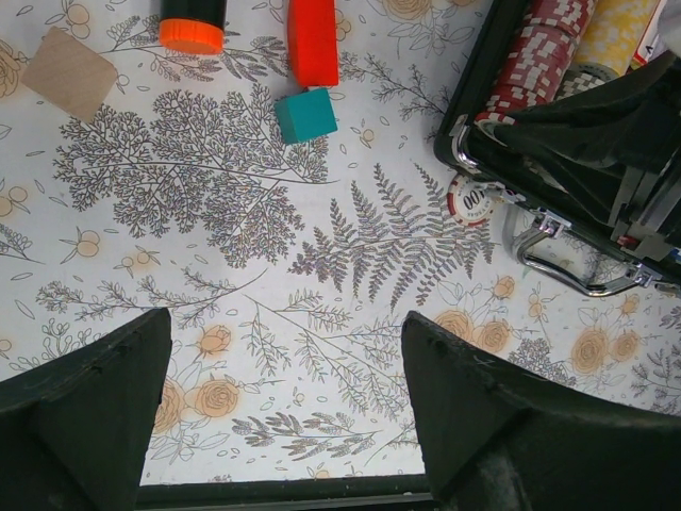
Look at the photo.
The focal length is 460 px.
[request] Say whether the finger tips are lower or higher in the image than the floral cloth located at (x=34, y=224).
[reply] lower
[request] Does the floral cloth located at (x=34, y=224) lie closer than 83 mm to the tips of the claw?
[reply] no
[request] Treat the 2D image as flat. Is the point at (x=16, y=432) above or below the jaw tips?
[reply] below
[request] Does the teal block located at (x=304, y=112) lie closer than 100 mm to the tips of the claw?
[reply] no
